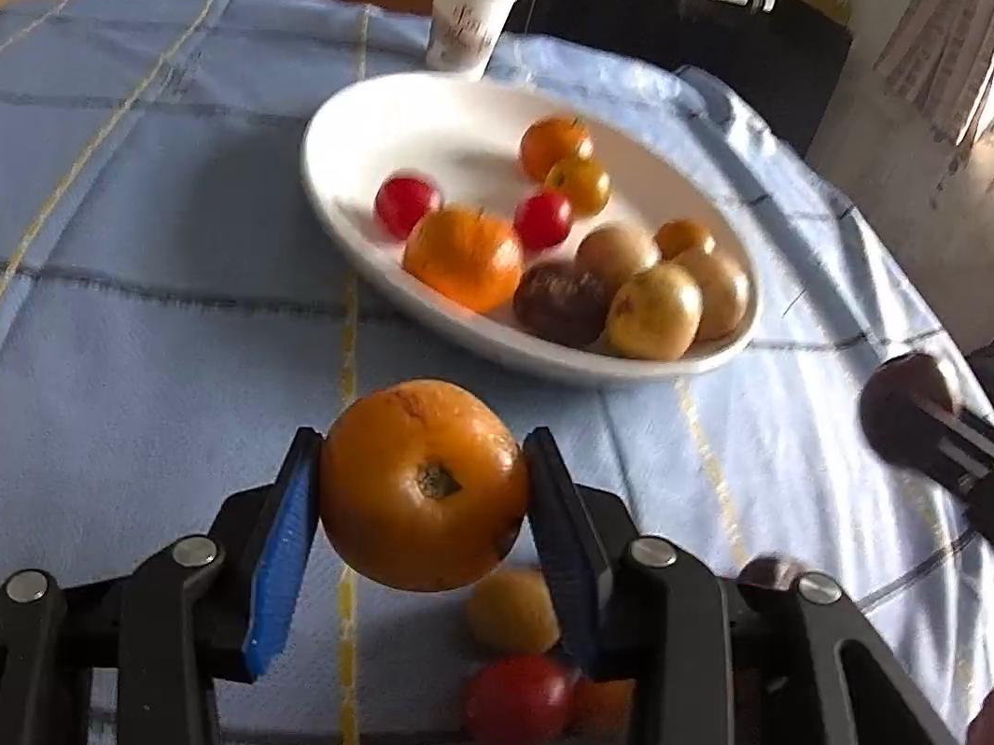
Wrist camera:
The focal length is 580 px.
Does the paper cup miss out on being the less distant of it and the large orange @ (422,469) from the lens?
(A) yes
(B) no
A

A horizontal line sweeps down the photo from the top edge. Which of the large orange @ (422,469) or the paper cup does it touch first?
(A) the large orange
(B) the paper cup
B

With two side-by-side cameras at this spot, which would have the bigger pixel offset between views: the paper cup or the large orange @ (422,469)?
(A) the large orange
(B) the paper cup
A

